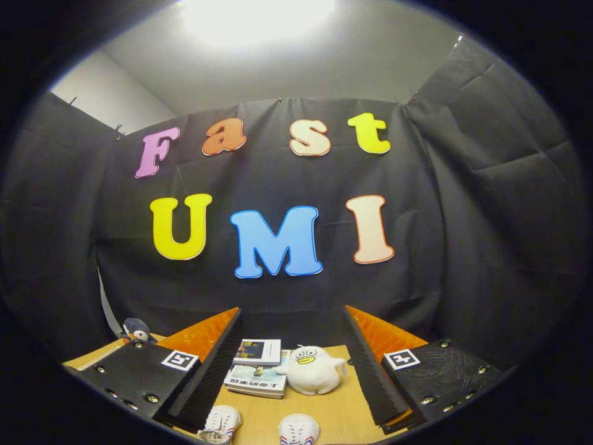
**What is the distance between the camera and point column 286, row 229? [millimetres]**
~814 millimeters.

**Tell me the distance from the viewpoint to the small dark blue plush toy. [millimetres]**
~423 millimeters.

**Where in the image do you see a yellow beak, and how far from the camera (in millimetres)?**
column 305, row 360, 415 millimeters

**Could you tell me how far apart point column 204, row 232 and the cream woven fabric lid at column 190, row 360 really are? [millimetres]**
I can't find the cream woven fabric lid in this picture.

